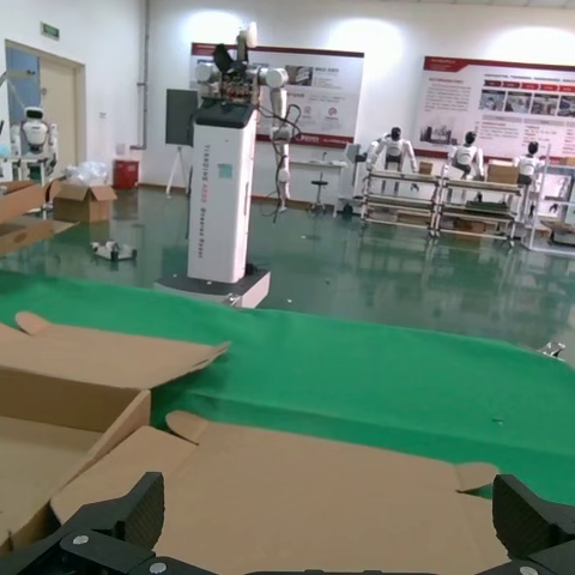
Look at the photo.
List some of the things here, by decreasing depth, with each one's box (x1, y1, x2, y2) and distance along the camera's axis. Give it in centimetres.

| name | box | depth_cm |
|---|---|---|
| red bin | [114, 159, 139, 189] | 694.8 |
| wall poster board | [189, 43, 364, 149] | 660.1 |
| metal rack | [361, 170, 442, 236] | 647.0 |
| white humanoid robot | [367, 127, 418, 194] | 635.2 |
| white humanoid robot | [448, 132, 485, 180] | 621.2 |
| metal rack | [436, 178, 521, 247] | 609.3 |
| open brown cardboard box | [486, 161, 519, 184] | 607.0 |
| green exit sign | [41, 23, 60, 41] | 573.8 |
| white plastic bag | [63, 162, 108, 186] | 563.8 |
| white humanoid robot | [11, 107, 58, 182] | 532.1 |
| open brown cardboard box | [48, 181, 117, 222] | 528.3 |
| white humanoid robot | [156, 24, 301, 307] | 256.7 |
| open brown cardboard box | [52, 412, 507, 575] | 34.7 |

